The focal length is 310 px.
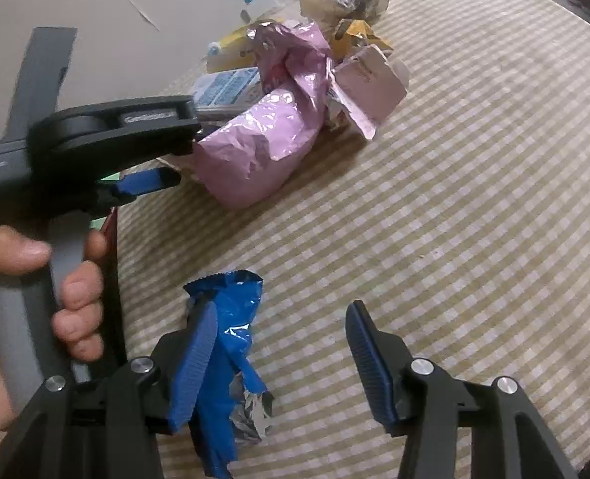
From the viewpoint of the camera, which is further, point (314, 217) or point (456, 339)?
point (314, 217)

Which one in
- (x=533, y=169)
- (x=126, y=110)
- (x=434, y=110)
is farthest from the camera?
(x=434, y=110)

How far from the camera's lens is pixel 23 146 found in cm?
8.3

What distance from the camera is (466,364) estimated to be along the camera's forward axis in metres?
0.122

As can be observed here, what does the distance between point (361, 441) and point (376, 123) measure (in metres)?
0.193

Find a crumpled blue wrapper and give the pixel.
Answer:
(229, 344)

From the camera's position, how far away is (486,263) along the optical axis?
0.441 ft

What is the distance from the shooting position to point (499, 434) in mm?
50

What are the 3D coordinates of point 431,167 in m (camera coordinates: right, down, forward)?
(0.082, -0.042, 0.166)

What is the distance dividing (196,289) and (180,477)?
0.141 m

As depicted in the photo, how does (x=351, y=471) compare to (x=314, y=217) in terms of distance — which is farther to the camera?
(x=314, y=217)

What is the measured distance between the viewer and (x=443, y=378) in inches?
2.81

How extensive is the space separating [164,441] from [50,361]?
0.119 m

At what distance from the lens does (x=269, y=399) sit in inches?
6.13

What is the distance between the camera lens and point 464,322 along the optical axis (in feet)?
0.426

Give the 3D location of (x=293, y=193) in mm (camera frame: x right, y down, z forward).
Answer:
(-1, -31, 202)

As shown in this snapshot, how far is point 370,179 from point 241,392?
0.465ft

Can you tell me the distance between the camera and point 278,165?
0.573ft
